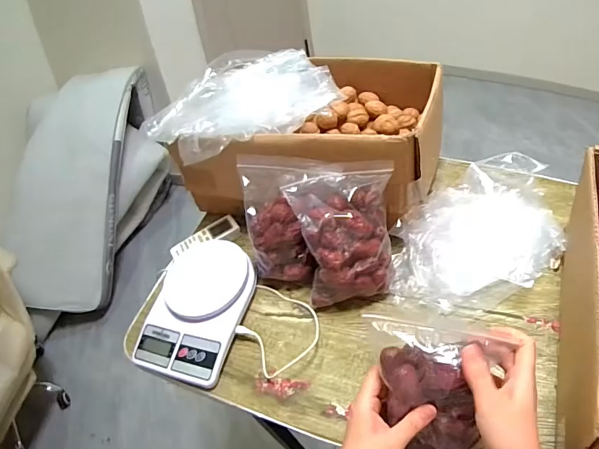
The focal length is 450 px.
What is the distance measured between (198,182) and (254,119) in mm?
142

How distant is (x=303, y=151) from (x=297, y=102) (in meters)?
0.152

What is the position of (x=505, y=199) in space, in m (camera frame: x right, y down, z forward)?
(0.307, -0.044, 0.622)

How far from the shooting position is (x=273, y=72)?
76.1 cm

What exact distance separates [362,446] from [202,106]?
0.558m

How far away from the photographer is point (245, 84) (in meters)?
0.740

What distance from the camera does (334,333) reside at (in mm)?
579

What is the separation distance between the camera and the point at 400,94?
756 mm

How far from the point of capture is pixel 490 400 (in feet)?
1.057

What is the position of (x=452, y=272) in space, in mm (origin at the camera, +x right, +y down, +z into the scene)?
(204, 64, 569)

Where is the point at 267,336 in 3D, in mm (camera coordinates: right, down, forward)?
(-47, 151, 599)

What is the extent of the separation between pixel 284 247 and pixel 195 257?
0.172 meters

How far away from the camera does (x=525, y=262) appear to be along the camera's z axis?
1.739 feet

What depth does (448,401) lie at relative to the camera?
0.381 meters

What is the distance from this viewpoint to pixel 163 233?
2088mm

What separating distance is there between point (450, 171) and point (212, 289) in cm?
44.6

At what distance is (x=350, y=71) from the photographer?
0.748 metres
